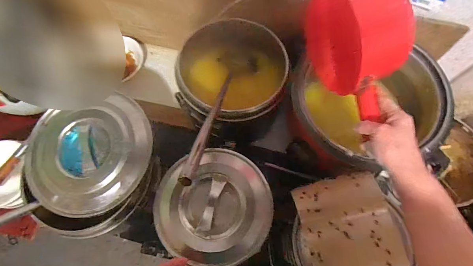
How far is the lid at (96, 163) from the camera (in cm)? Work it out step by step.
Endpoints: (24, 155), (151, 155)
Actual span ≈ 26.5 cm
Apparent span = 151 - 24 = 127 px
Focal length ≈ 270 px
Depth = focal length · actual span / apparent span = 270 · 26.5 / 127 = 56.3 cm
